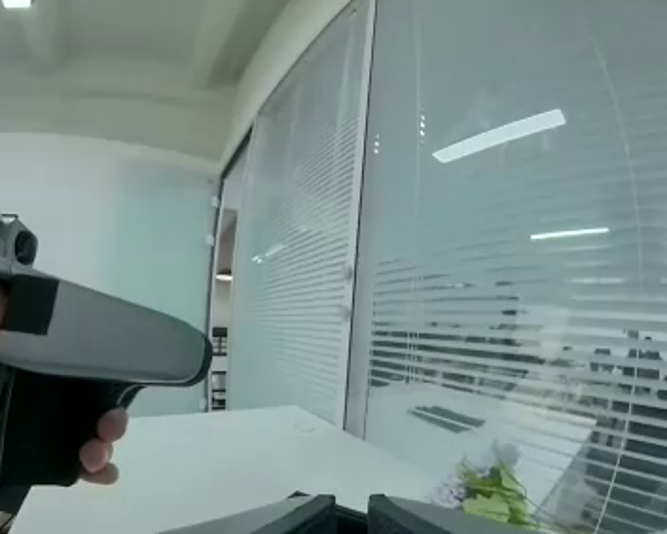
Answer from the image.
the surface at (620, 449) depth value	19 centimeters
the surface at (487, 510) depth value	21 centimeters
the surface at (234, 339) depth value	139 centimeters
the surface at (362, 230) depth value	68 centimeters
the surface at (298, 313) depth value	86 centimeters
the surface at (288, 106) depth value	133 centimeters
